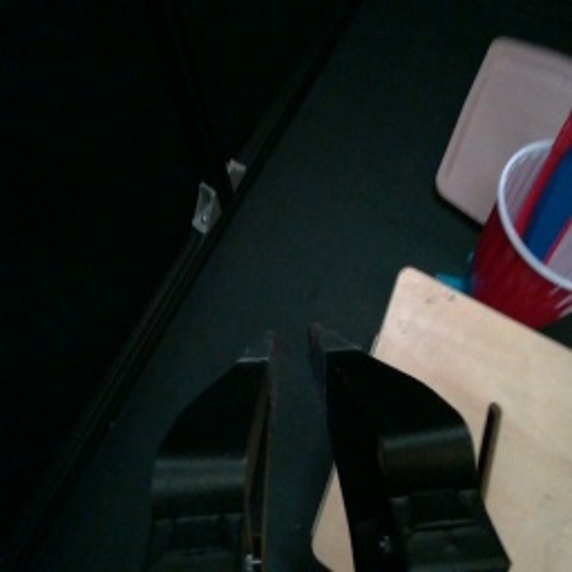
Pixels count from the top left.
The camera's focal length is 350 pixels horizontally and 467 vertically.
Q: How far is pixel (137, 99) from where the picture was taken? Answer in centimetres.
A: 27.3 cm
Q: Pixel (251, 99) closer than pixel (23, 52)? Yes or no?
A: No
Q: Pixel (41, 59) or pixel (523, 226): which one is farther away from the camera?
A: Pixel (523, 226)
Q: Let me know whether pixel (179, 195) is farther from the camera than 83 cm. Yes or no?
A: No
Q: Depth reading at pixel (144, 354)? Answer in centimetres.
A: 35.5 cm
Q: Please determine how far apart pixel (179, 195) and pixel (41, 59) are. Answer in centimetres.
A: 15.4 cm
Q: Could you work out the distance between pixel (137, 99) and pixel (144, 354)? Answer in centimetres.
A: 18.4 cm
